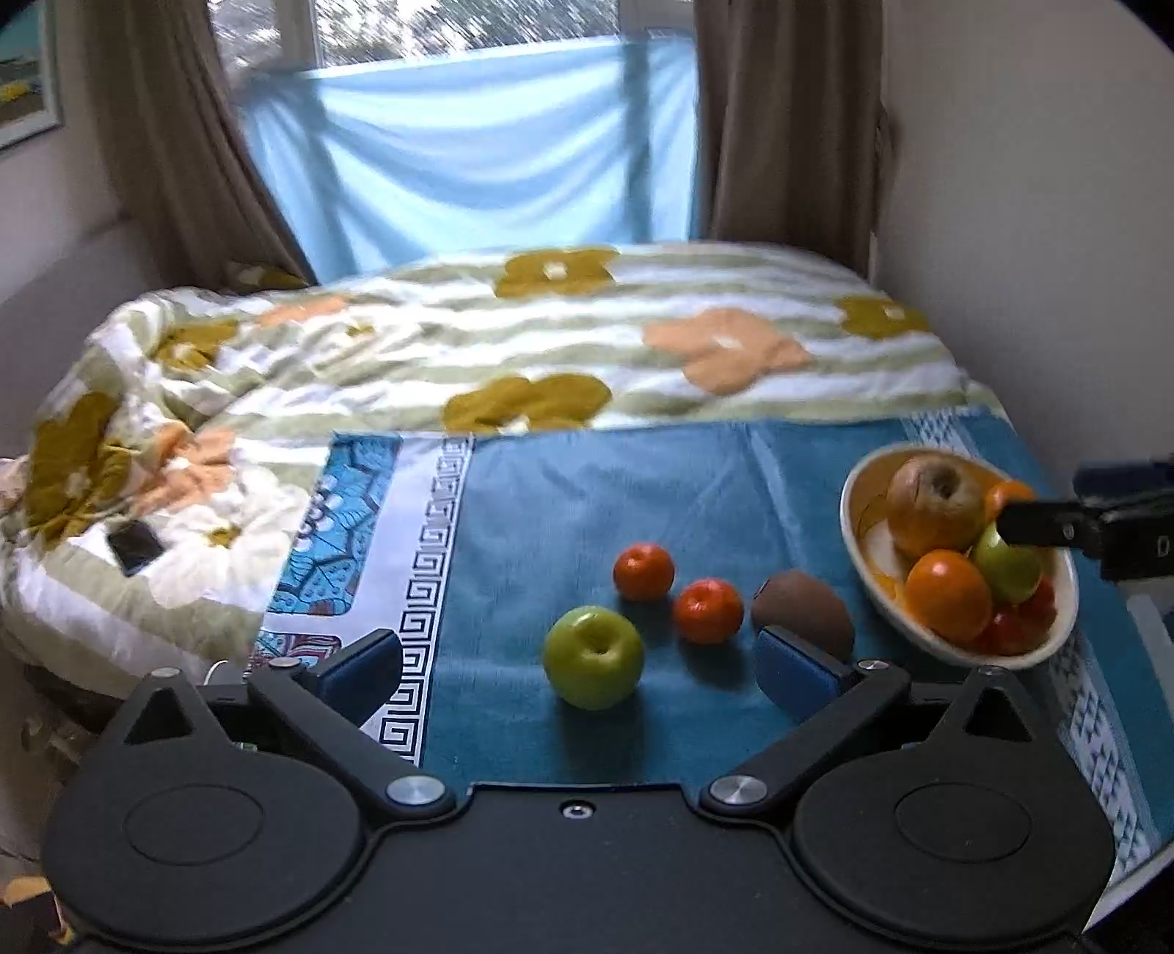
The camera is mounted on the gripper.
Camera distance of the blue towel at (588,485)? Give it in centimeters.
Approx. 41.4cm

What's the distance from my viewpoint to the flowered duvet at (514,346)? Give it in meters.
Approx. 0.958m

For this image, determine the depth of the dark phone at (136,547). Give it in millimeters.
Approx. 648mm

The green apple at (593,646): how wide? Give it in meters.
Approx. 0.052m

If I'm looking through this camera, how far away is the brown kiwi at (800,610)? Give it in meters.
Approx. 0.284m

